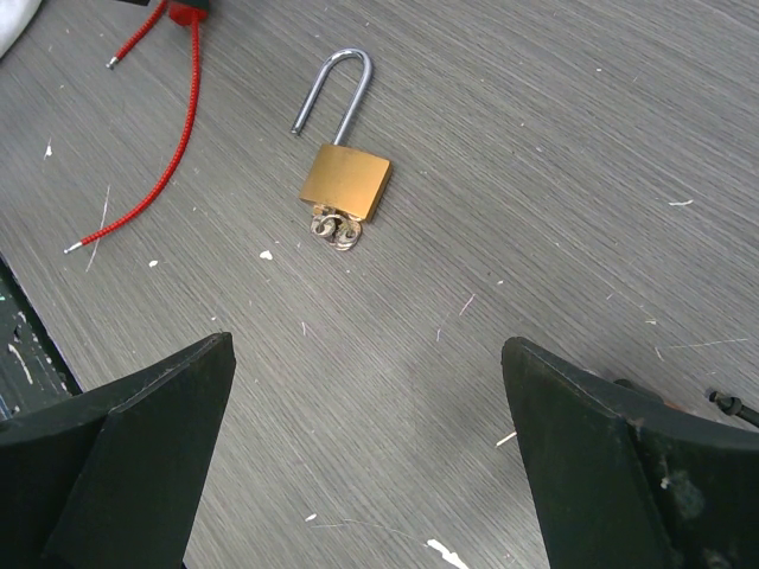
How far do the fingertips need to slide left or right to match up with the brass padlock in centimeters?
left: 1.6
How far is the brass padlock beyond where the jaws currently end, along the gripper axis in centimeters? Just the number.
18.2
